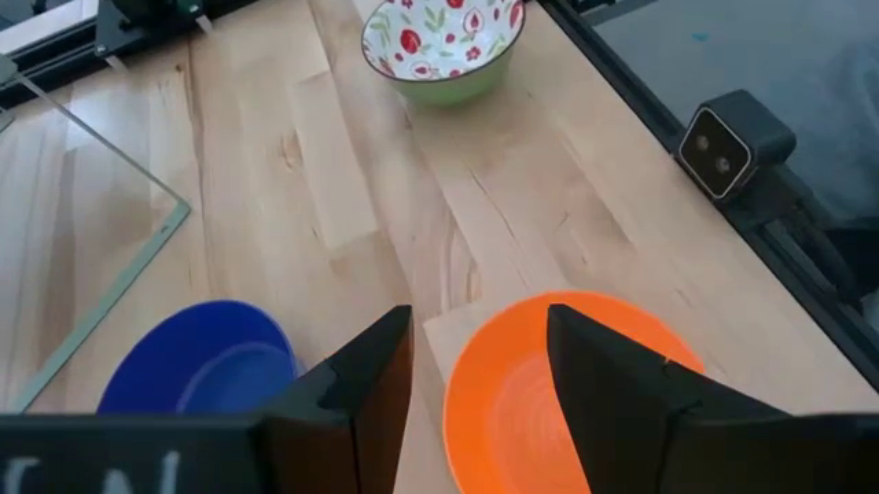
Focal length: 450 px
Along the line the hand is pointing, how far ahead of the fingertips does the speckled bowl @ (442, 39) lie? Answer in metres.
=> 0.31 m
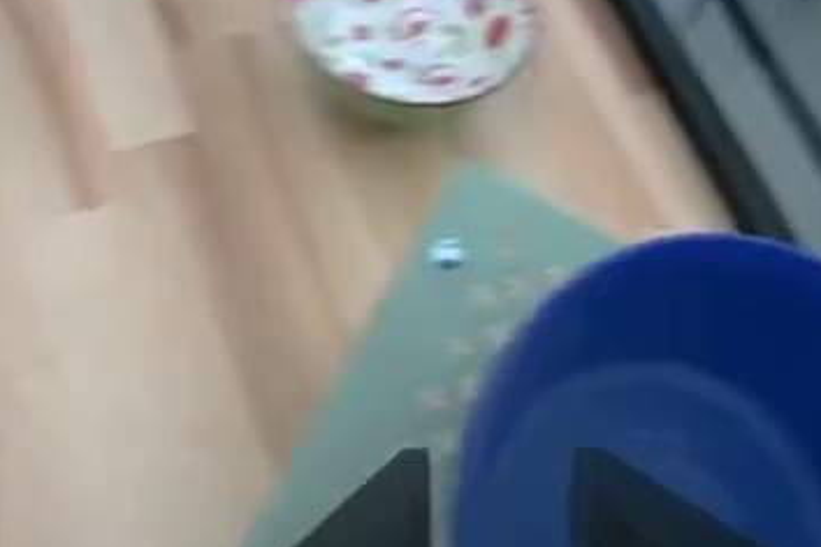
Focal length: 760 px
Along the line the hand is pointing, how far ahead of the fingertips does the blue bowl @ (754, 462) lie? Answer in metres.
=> 0.08 m
